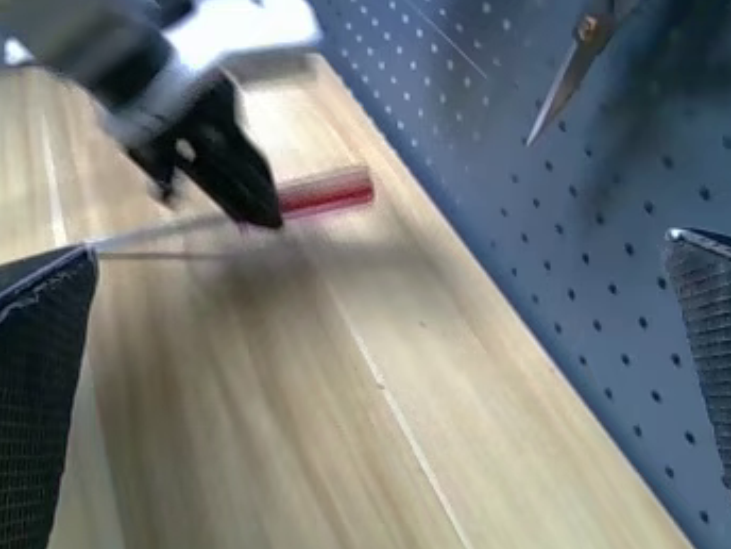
Prompt: How much is the distance from the spot at pixel column 370, row 526 to the spot at pixel column 449, row 460?
1) 54 millimeters
2) 26 millimeters
3) 241 millimeters
4) 114 millimeters
Response: 1) 54 millimeters

Prompt: What's the depth of the spot at pixel column 449, row 460 in this frame?
1) 273 millimeters
2) 394 millimeters
Response: 2) 394 millimeters

Prompt: I'd like to know which is nearer the camera: the spot at pixel column 487, row 160 or the spot at pixel column 213, row 186.
1) the spot at pixel column 213, row 186
2) the spot at pixel column 487, row 160
Response: 1) the spot at pixel column 213, row 186

Prompt: Give me the depth of the spot at pixel column 513, row 447.
1) 1235 millimeters
2) 406 millimeters
3) 589 millimeters
4) 853 millimeters
Response: 2) 406 millimeters

Prompt: How much farther from the camera is the spot at pixel column 634, row 113 than the spot at pixel column 704, row 364?
1) 559 millimeters
2) 279 millimeters
3) 1120 millimeters
Response: 2) 279 millimeters

Prompt: At what distance from the camera does the spot at pixel column 370, row 526 appear?
1) 246 millimeters
2) 359 millimeters
Response: 2) 359 millimeters

